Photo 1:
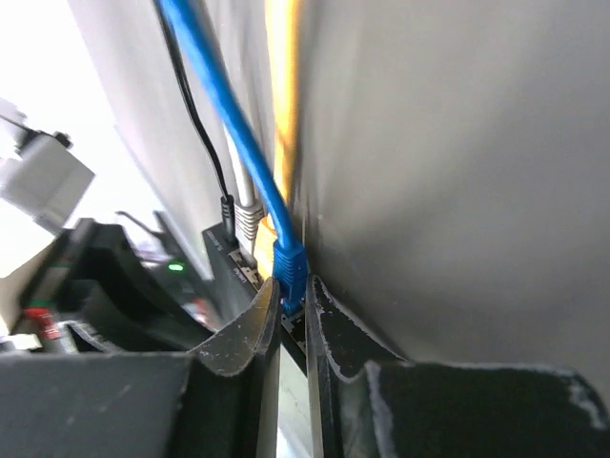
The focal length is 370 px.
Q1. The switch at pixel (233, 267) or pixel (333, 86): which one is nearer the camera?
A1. pixel (333, 86)

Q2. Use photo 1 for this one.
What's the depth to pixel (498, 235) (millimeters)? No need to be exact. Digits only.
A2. 70

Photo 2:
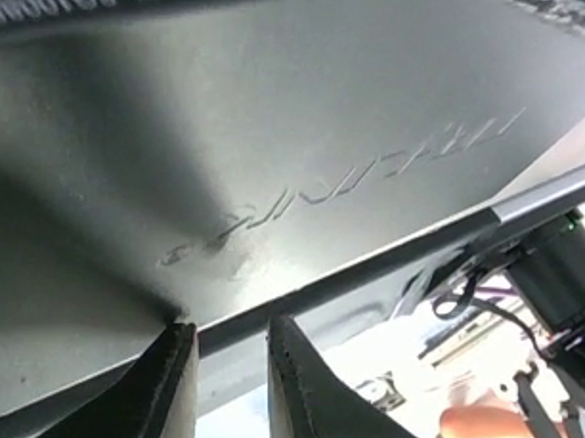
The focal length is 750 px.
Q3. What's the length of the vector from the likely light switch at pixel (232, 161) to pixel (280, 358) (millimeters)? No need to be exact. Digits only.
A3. 40

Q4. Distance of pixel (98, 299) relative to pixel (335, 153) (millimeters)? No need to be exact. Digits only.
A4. 41

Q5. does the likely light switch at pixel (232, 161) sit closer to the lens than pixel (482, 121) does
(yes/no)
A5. yes

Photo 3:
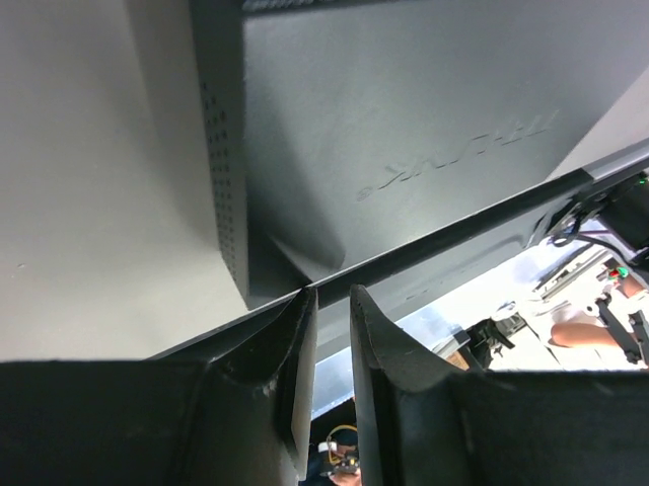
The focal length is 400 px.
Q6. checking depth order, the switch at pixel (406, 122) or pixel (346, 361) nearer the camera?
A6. switch at pixel (406, 122)

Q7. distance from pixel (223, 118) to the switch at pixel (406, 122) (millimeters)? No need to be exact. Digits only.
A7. 42

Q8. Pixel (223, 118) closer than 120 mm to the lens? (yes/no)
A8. yes

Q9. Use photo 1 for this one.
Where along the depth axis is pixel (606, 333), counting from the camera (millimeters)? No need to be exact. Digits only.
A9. 61

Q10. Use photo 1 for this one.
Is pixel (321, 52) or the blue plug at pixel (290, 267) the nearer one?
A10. pixel (321, 52)

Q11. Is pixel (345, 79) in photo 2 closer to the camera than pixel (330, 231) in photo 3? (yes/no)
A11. yes

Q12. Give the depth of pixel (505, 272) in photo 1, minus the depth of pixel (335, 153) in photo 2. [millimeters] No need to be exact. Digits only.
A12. -39

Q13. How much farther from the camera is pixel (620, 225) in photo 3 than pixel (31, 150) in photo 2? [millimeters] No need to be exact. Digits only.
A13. 351

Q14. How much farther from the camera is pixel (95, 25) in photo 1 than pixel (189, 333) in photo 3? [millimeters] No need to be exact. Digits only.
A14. 131

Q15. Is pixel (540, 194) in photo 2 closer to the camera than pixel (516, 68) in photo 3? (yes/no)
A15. no

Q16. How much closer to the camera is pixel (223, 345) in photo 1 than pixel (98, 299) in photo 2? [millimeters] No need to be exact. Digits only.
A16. 29

